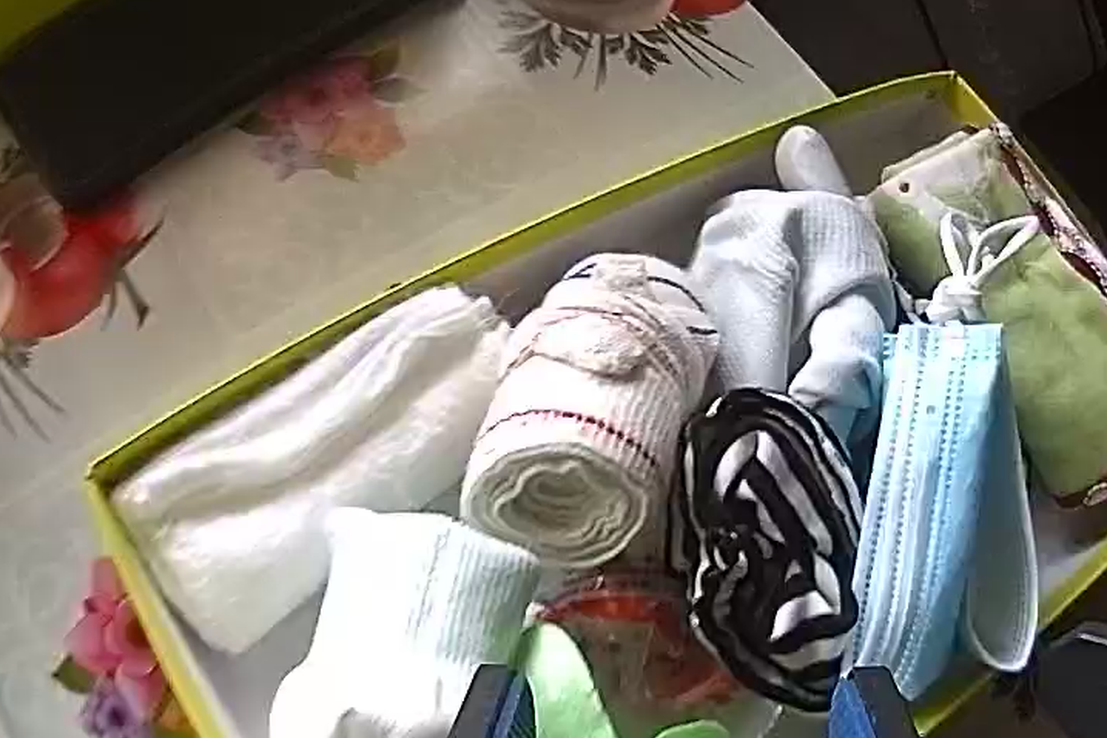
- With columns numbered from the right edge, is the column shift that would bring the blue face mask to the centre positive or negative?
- positive
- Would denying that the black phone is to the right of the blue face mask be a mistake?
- no
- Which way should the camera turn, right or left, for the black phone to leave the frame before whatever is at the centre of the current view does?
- right
